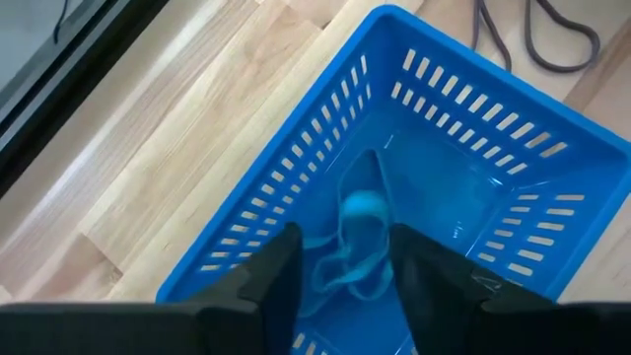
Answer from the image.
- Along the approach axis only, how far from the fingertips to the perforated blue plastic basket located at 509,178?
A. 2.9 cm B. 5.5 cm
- B
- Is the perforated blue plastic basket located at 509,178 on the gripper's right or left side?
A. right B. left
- A
